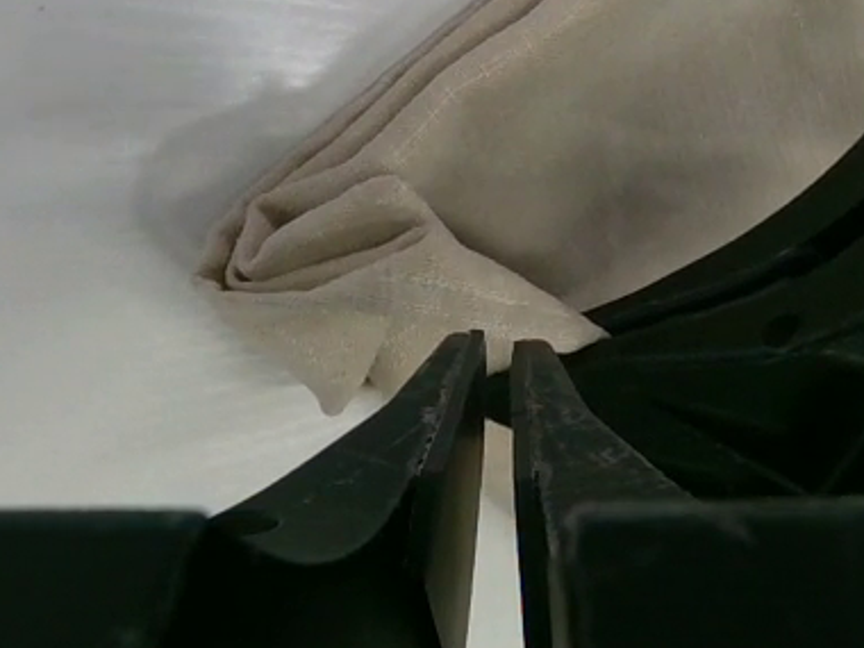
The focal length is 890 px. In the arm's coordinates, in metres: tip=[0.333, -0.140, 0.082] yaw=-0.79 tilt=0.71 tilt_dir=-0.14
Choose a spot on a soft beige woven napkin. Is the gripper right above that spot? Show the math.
Soft beige woven napkin: at (649, 87)
Spot straight below the gripper: (359, 231)
Error right in the image: about 0.093 m
Error up in the image: about 0.010 m
Image right, in the arm's axes = (cos(yaw), sin(yaw)) = (cos(-0.79), sin(-0.79)) = (0.704, -0.710)
Image up, in the arm's axes = (-sin(yaw), cos(yaw)) = (0.710, 0.704)
Move = error right * image right + error up * image up = 0.093 * (0.704, -0.710) + 0.010 * (0.710, 0.704) = (0.073, -0.059) m
Goal = tip + move = (0.333, -0.140) + (0.073, -0.059) = (0.406, -0.199) m
Distance to move = sqrt(0.073^2 + (-0.059)^2) = 0.094 m
Lined up (within 0.02 m)? 0.094 >= 0.02, so no
